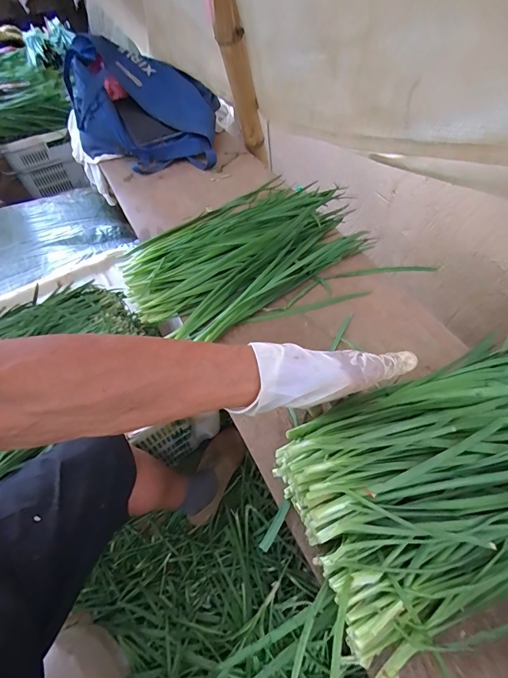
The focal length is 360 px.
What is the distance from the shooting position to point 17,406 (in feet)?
0.726

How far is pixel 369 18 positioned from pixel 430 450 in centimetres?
58.0

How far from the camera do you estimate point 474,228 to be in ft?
2.336

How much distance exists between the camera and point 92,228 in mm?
1202

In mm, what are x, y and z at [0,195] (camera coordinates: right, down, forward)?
(-1225, -694, 1760)

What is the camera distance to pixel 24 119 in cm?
125.7

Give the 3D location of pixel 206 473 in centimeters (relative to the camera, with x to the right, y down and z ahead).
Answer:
(-11.2, 31.5, 85.1)

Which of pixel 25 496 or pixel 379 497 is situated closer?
pixel 379 497

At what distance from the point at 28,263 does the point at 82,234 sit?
18.2cm

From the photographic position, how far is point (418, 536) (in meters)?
0.322

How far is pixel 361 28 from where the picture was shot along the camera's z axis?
1.744 feet

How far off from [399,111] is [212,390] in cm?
48.8

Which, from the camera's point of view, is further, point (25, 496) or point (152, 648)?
point (152, 648)

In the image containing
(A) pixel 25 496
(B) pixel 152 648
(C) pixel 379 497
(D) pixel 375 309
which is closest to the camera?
(C) pixel 379 497

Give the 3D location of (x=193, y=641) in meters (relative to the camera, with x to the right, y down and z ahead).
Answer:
(-0.115, 0.574, 0.690)

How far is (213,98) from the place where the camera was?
0.955 metres

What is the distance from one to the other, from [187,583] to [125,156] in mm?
976

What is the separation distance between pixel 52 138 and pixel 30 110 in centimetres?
10.3

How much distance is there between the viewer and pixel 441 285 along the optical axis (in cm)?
84.8

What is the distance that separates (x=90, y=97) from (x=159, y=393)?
0.866 m

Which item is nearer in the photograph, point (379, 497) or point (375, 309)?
point (379, 497)

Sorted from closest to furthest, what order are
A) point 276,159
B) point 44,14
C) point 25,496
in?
1. point 25,496
2. point 276,159
3. point 44,14

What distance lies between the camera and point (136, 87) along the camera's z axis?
2.921ft
